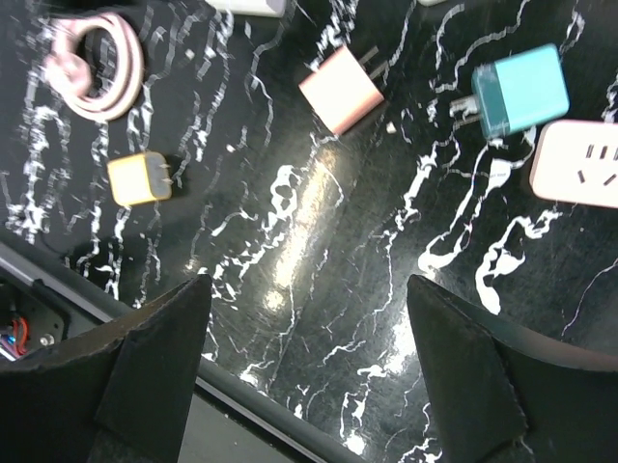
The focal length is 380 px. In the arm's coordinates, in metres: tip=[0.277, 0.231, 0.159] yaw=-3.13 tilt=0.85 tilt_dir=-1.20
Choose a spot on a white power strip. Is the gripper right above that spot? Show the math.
White power strip: at (575, 161)
Going straight down, the gripper lands at: (384, 243)
Gap right in the image ≈ 0.114 m
Gap up in the image ≈ 0.054 m
Image right, in the arm's axes = (cos(yaw), sin(yaw)) = (cos(-3.13), sin(-3.13)) = (-1.000, -0.012)
Image up, in the arm's axes = (-sin(yaw), cos(yaw)) = (0.012, -1.000)
Move = gap right × image right + gap up × image up = 0.114 × (-1.000, -0.012) + 0.054 × (0.012, -1.000) = (-0.113, -0.055) m
New position = tip + move = (0.277, 0.231) + (-0.113, -0.055) = (0.164, 0.176) m
Distance to move = √((-0.113)² + (-0.055)²) = 0.126 m
Lined up (within 0.02 m)? 0.126 ≥ 0.02, so no
